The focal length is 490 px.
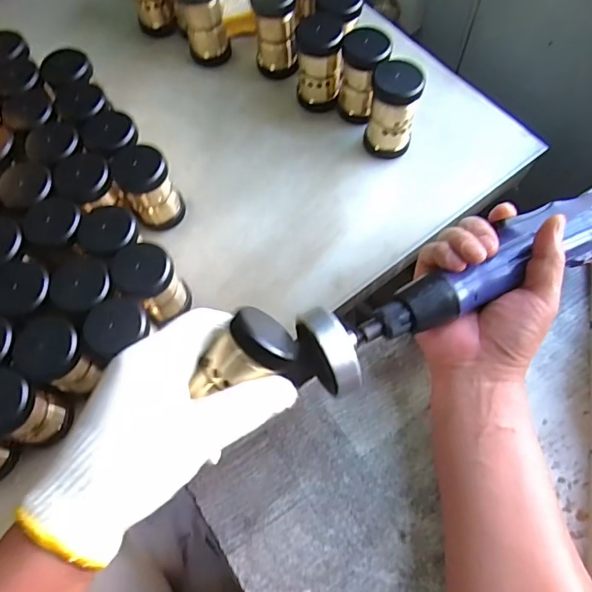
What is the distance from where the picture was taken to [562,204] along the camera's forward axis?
1.235ft

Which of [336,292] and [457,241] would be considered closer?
[457,241]

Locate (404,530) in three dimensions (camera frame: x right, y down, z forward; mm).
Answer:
(79, 171, 358)

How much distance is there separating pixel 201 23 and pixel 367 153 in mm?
222

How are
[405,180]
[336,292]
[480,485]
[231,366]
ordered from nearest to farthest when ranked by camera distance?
[231,366] → [480,485] → [336,292] → [405,180]

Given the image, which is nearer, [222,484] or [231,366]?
[231,366]

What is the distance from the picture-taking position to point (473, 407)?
1.098 feet

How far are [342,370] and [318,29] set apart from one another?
32.7 centimetres

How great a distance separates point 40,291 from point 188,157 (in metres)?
0.206

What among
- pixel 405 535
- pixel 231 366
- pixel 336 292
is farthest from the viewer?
pixel 336 292

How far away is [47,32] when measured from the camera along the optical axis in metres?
0.571

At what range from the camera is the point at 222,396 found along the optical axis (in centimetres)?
28.5

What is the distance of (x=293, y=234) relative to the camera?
1.511ft

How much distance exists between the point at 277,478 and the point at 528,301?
0.734 ft

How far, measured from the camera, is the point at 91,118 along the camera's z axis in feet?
1.379

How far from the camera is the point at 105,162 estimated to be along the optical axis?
1.344 ft

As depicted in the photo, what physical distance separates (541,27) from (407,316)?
444mm

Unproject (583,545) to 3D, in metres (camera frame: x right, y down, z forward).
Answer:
(0.203, 0.176, 0.346)

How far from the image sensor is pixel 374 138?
1.554 feet

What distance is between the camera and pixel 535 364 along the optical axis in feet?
1.324

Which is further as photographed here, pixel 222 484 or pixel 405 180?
pixel 405 180

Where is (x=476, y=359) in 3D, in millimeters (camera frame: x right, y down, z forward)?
(126, 44, 341)

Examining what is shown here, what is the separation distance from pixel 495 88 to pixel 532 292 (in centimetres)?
44.2
